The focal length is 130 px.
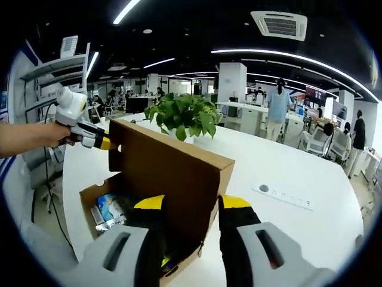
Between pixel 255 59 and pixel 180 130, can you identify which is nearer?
pixel 180 130

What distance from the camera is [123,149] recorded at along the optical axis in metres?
0.292

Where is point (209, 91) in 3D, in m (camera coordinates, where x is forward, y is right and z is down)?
(5.692, 0.872, -2.382)

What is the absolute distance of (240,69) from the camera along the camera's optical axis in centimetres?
445.2

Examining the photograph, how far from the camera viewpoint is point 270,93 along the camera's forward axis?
6.755 ft

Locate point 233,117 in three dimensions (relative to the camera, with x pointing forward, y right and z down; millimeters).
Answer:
(4671, 1613, -931)

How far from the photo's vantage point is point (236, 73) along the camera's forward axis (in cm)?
460.1

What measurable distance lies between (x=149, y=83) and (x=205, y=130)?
20.170 feet

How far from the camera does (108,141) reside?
0.257 metres

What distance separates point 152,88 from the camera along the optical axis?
575.5 cm

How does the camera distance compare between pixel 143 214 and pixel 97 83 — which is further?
pixel 97 83

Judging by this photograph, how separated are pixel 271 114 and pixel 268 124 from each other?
24.6 cm

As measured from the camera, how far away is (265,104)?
14.534 feet

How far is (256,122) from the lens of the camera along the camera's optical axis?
2751mm

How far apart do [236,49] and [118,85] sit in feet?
18.650

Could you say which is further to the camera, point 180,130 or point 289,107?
point 289,107

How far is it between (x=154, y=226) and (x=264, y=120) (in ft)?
12.517

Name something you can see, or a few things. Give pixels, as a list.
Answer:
- white worktop (299, 228)
- cardboard shoe box (161, 161)
